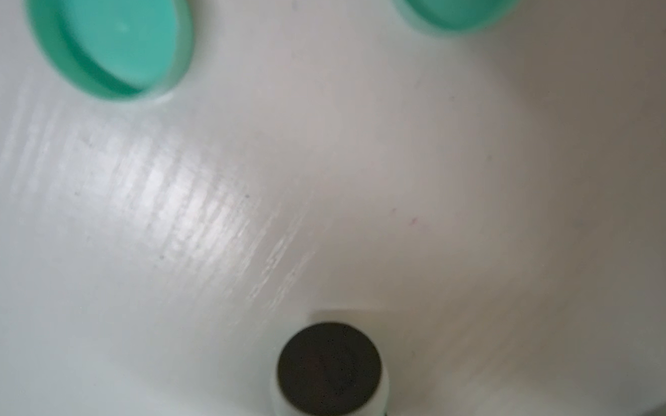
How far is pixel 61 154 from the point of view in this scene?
0.235 feet

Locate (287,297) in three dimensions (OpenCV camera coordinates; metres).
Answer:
(-0.011, 0.021, 0.083)

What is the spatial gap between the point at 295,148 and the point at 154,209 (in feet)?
0.112

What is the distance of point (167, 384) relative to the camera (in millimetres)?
88

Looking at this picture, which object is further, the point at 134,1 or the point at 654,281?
the point at 654,281

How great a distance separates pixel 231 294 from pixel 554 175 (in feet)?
0.263

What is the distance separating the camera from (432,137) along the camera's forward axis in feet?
0.245

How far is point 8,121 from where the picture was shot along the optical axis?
69mm

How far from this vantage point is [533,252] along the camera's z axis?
0.273ft

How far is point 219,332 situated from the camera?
0.278ft

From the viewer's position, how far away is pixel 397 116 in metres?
0.073

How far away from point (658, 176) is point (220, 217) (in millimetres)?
101

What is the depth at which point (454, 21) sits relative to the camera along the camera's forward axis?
6.8cm

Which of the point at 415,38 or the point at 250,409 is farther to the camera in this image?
the point at 250,409

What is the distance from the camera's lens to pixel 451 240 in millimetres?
81

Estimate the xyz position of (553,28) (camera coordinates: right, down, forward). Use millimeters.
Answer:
(44, -33, 70)

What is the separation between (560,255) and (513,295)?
14mm

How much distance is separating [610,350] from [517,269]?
0.128 feet

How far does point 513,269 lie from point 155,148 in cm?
8.8

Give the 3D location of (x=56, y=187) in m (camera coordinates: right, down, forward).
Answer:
(-0.060, -0.004, 0.073)
